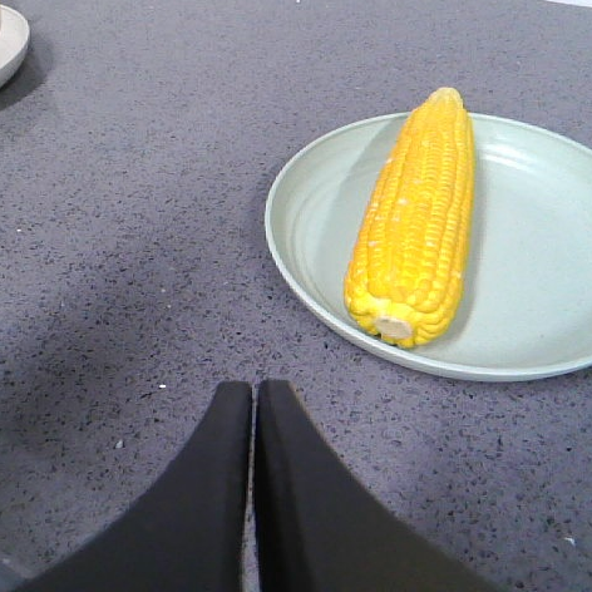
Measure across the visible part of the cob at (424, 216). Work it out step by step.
True size: about 4.8 cm
Edges: (370, 200), (468, 230)
Apparent size = sqrt((468 - 370)^2 + (230 - 200)^2) = 102 px
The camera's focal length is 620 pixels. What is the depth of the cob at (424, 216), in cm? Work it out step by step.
Distance from the camera = focal length * true size / apparent size = 620 * 4.8 / 102 = 29.2 cm
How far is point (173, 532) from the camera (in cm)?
6.6
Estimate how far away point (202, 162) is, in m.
0.40
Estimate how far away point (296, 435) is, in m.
0.09
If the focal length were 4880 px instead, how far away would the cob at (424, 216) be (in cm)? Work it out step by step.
Distance from the camera = focal length * true size / apparent size = 4880 * 4.8 / 102 = 229.6 cm
